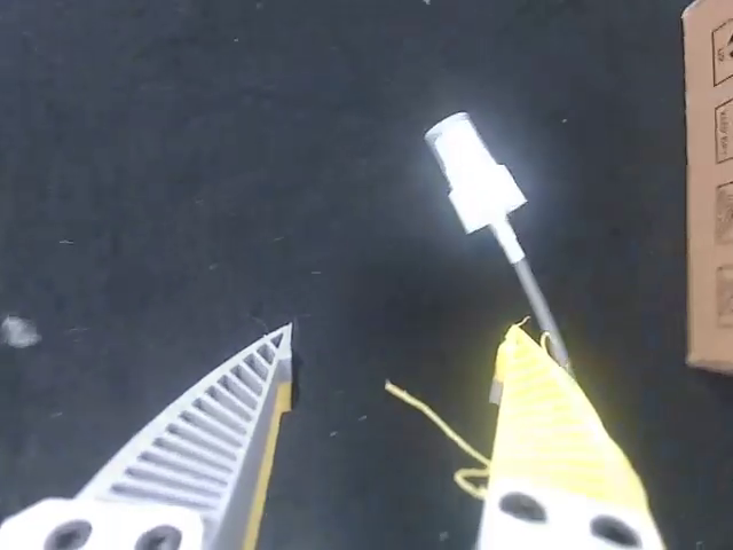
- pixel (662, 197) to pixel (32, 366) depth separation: 36 mm
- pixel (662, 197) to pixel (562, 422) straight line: 161 mm
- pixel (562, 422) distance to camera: 97 mm
